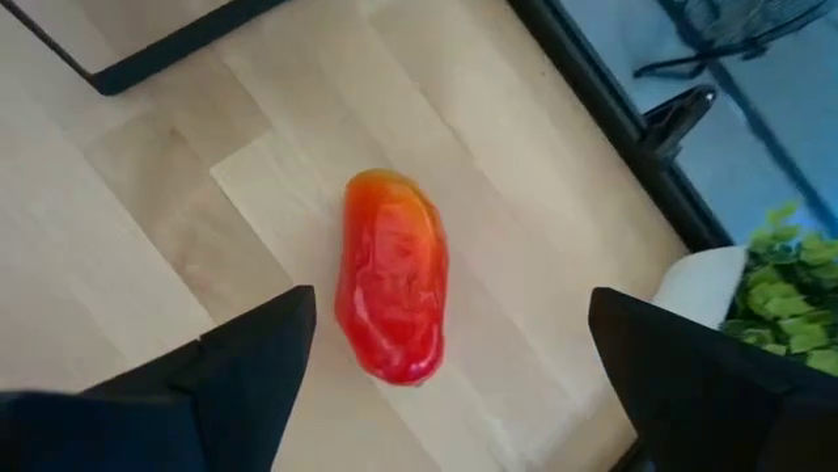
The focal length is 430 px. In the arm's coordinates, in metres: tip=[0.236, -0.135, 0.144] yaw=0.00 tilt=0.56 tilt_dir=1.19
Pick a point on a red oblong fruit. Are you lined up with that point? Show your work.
Red oblong fruit: at (392, 274)
Going straight down, the gripper lands at: (389, 304)
Offset right in the picture ≈ 0.001 m
Offset up in the picture ≈ 0.014 m
Picture right, in the arm's axes = (cos(yaw), sin(yaw)) = (cos(0.00), sin(0.00)) = (1.000, 0.000)
Picture up, in the arm's axes = (-sin(yaw), cos(yaw)) = (0.000, 1.000)
Move = offset right × picture right + offset up × picture up = 0.001 × (1.000, 0.000) + 0.014 × (0.000, 1.000) = (0.001, 0.014) m
New position = tip + move = (0.236, -0.135) + (0.001, 0.014) = (0.237, -0.121) m
Distance to move = √(0.001² + 0.014²) = 0.014 m
Lined up (within 0.02 m)? 0.014 < 0.02, so yes
